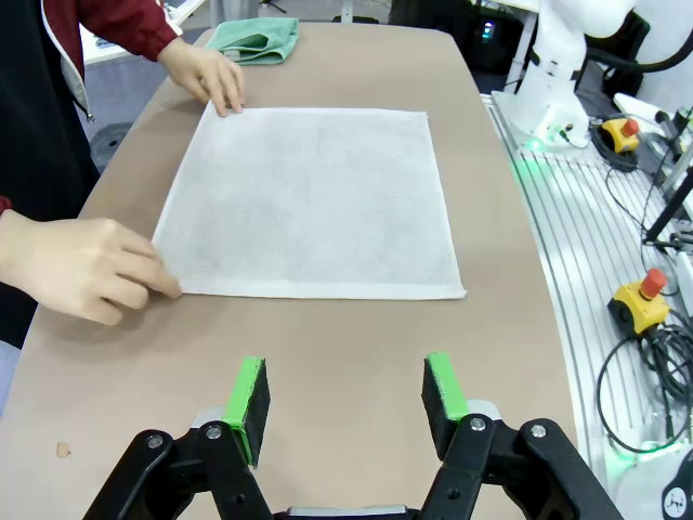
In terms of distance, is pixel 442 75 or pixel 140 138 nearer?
pixel 140 138

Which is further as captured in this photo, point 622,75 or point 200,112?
point 622,75

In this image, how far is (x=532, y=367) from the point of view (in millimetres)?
351

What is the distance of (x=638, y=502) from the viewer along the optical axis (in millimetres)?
329

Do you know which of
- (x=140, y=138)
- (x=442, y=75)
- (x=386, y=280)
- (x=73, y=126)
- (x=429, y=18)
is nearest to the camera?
(x=386, y=280)

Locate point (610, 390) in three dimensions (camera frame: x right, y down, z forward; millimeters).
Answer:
(394, 184, 473)

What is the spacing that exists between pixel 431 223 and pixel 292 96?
332 millimetres

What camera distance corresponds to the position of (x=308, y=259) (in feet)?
1.374

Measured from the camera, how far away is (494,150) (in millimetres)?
543

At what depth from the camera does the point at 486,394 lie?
0.335 meters

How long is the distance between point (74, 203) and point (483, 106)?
679mm

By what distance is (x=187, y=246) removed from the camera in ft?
1.390

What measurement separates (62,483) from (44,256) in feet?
0.709

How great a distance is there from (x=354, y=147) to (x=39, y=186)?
0.439 metres

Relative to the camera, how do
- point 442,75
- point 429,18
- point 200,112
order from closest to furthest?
1. point 200,112
2. point 442,75
3. point 429,18

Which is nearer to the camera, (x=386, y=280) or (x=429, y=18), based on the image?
(x=386, y=280)

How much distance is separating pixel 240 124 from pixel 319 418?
1.452 ft

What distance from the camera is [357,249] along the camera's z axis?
1.405ft

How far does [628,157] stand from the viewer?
2.544 feet

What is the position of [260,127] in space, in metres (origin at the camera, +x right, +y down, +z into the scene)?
(-0.127, -0.208, 0.554)

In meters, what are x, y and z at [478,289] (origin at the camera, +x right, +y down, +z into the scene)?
(0.141, 0.024, 0.402)

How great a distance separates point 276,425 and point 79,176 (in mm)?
470

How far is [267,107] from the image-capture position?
0.585 m
